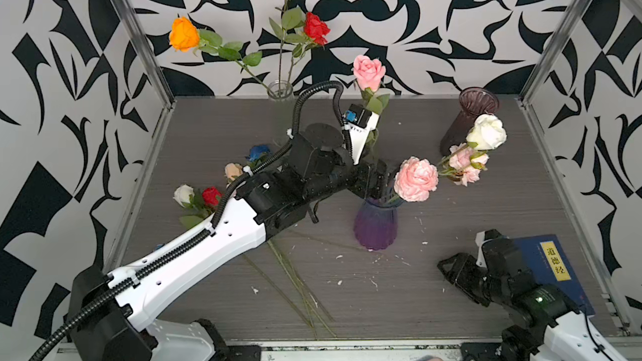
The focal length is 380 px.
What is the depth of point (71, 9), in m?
0.83
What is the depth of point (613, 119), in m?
0.90
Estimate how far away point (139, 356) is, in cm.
44.5
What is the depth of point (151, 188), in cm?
103.8
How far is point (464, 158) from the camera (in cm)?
66.4
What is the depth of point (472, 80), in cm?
126.4
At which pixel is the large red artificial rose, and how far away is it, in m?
(316, 30), 0.931 m
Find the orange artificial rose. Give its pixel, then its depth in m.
(185, 34), 0.773 m
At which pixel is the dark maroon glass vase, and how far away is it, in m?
(475, 102), 0.987 m
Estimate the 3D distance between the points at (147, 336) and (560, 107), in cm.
116.7
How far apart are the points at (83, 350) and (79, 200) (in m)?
0.53
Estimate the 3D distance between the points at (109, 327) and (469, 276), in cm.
63.0
